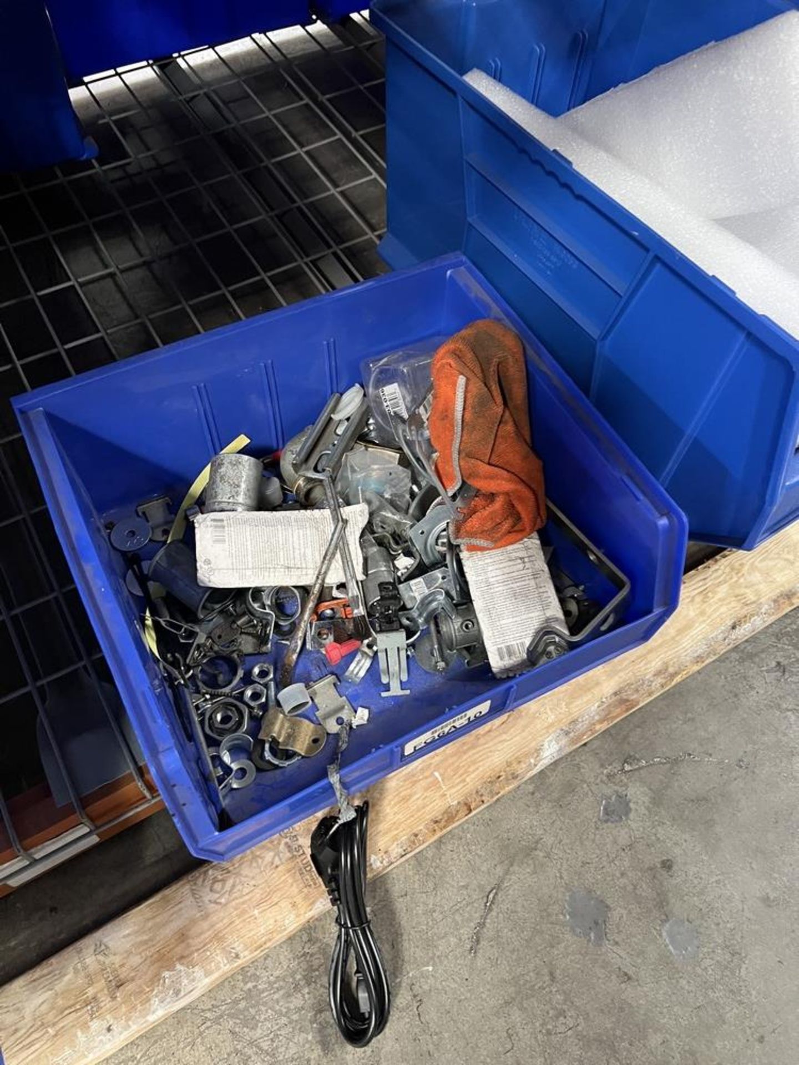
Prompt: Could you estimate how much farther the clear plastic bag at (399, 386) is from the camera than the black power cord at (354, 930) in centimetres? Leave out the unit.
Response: 17

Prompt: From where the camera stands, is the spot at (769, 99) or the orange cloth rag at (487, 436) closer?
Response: orange cloth rag at (487, 436)

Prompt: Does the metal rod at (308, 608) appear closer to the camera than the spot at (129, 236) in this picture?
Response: Yes

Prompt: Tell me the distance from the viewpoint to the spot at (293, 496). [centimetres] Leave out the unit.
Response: 82

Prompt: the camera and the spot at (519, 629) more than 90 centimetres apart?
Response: No

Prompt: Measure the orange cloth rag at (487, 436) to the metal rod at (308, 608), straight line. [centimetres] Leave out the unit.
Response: 17

